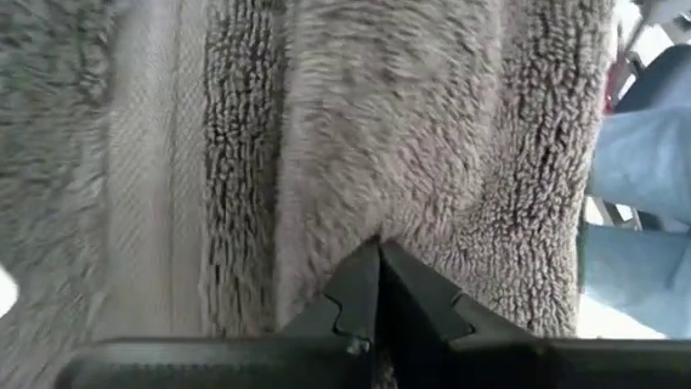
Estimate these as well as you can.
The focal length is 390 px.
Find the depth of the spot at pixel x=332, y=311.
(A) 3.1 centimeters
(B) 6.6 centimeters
B
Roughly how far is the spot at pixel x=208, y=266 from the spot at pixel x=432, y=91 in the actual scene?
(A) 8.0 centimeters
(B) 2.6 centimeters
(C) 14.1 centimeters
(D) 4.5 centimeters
A
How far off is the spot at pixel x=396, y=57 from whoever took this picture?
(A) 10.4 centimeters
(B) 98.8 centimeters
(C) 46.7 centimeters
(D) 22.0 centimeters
A
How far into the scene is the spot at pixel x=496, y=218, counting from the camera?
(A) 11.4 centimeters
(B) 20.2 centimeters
A
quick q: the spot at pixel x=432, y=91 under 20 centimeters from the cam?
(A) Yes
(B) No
A
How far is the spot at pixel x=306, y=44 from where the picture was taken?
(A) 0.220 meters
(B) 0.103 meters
B
